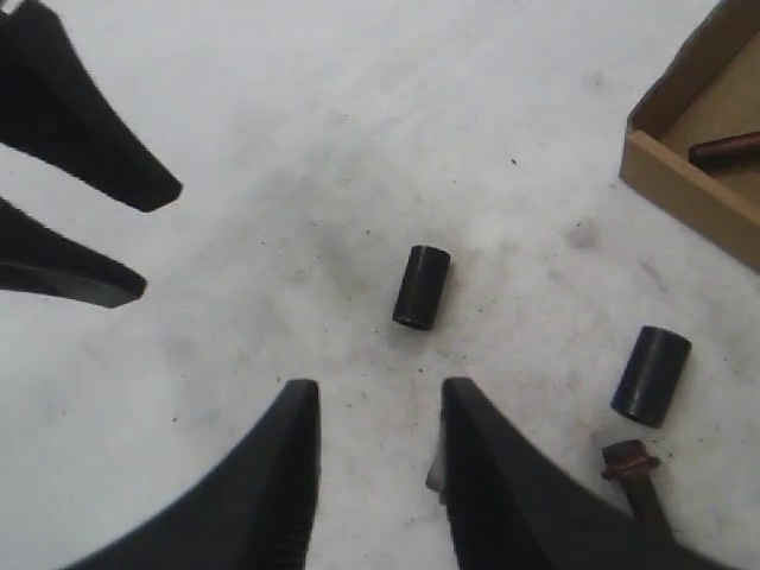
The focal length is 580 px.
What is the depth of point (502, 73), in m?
0.280
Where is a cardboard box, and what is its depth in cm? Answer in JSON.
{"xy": [690, 195], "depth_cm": 21.6}
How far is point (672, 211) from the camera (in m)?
0.239
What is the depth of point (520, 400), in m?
0.230
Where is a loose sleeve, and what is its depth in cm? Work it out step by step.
Location: (420, 286)
Opposite edges: (411, 328), (434, 247)
Apparent size = √((434 − 411)² + (328 − 247)²) = 84 px
True size ≈ 3.5 cm
Depth = focal length × true size ÷ apparent size = 580 × 3.5 ÷ 84 = 24.2 cm
